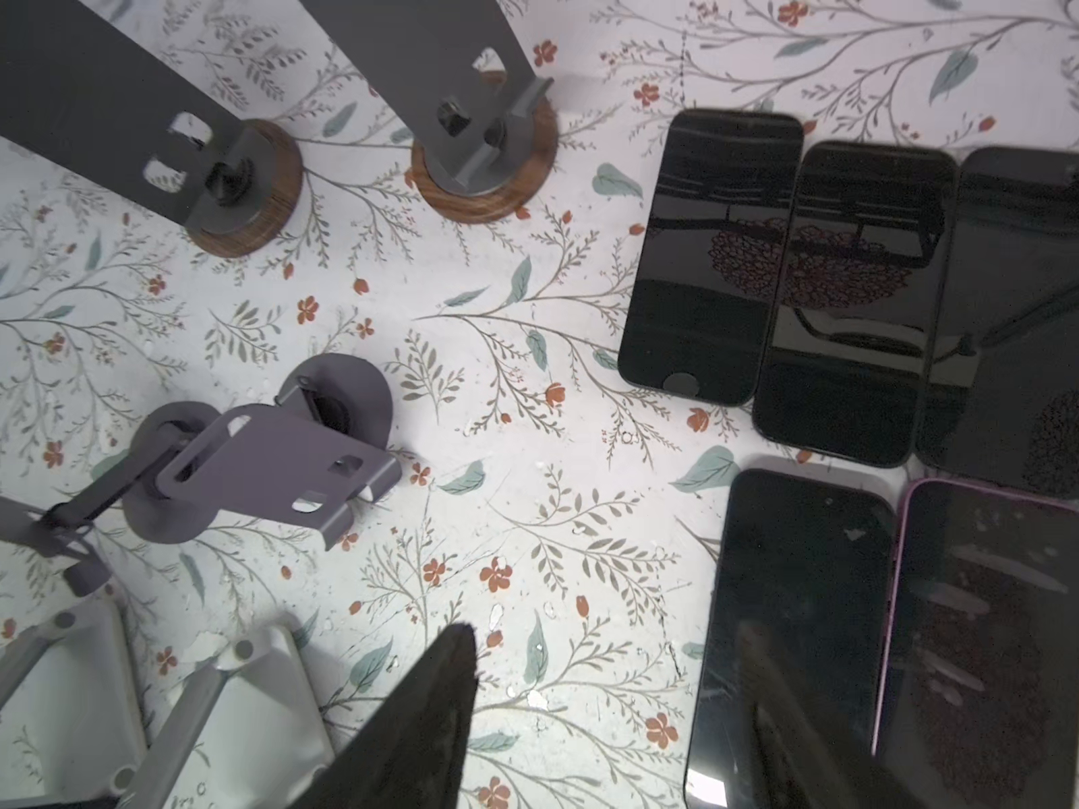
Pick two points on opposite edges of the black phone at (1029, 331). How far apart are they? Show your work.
Physical size: about 14.7 cm
Edges: (1004, 485), (1059, 153)
Apparent size = sqrt((1059 - 1004)^2 + (485 - 153)^2) = 337 px
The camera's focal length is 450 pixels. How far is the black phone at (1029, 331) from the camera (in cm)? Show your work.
Depth = focal length * physical size / apparent size = 450 * 14.7 / 337 = 19.6 cm
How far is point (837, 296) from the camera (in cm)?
22.0
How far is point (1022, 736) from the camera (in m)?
0.18
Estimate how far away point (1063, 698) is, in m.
0.18
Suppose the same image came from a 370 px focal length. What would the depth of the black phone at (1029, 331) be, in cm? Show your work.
Depth = focal length * physical size / apparent size = 370 * 14.7 / 337 = 16.1 cm
